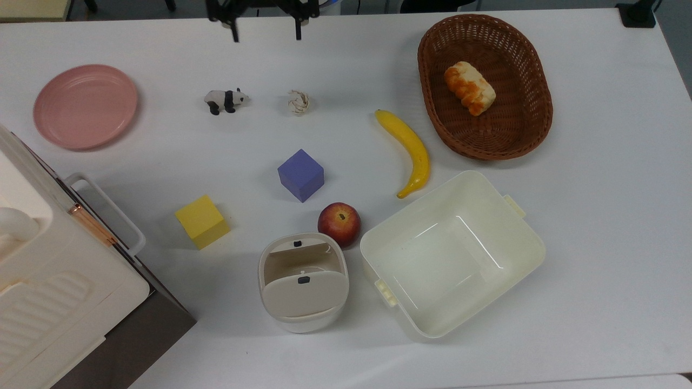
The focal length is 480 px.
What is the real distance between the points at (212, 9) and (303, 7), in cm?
11.9
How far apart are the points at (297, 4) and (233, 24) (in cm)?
9.1
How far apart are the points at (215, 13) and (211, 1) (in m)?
0.02
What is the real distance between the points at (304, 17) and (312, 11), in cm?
2.0
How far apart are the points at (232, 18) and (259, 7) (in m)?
0.04
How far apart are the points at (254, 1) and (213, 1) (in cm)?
5.1
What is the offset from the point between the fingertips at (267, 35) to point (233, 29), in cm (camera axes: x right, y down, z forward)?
-4.1, 0.3, -3.1
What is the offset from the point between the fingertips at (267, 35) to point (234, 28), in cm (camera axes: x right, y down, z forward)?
-4.0, 0.2, -3.4
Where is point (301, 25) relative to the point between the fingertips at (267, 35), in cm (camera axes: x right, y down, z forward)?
5.2, -0.7, -2.1
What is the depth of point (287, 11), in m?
0.63
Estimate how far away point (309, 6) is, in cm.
63.6
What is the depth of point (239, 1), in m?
0.61
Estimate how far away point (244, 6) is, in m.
0.62
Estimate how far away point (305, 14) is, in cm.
65.5
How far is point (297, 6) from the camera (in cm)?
65.8
